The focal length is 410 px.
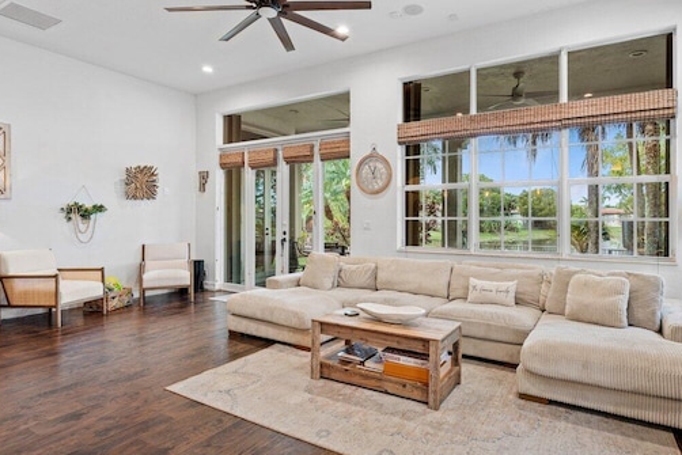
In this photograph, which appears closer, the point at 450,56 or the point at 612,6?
the point at 612,6

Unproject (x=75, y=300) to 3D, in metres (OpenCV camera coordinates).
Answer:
(-3.11, 0.86, 5.10)

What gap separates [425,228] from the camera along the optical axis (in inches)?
199

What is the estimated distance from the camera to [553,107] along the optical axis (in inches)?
158

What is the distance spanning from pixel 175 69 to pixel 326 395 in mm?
5402

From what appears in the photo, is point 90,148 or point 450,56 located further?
point 90,148

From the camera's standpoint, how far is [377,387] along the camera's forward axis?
2873 millimetres

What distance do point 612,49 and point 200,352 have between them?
4998mm

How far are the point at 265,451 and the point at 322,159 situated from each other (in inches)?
173

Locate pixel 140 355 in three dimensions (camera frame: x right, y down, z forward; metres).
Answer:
(-1.79, 1.15, 3.84)

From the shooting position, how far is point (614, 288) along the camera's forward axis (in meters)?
3.03

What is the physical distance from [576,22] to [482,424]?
13.0 ft

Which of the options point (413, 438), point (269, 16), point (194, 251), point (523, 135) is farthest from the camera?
point (194, 251)

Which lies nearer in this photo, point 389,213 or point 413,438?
point 413,438

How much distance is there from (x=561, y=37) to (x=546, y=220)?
1.93 meters

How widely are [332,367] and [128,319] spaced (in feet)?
10.8

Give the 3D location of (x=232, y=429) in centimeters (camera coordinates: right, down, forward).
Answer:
(-62, 119, 246)

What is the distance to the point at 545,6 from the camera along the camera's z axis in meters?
4.02

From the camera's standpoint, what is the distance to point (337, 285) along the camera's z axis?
189 inches

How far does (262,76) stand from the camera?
21.2 feet

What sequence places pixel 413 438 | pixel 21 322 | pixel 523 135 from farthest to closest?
pixel 21 322, pixel 523 135, pixel 413 438

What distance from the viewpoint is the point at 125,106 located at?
21.3ft

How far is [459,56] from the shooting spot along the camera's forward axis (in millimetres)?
4698
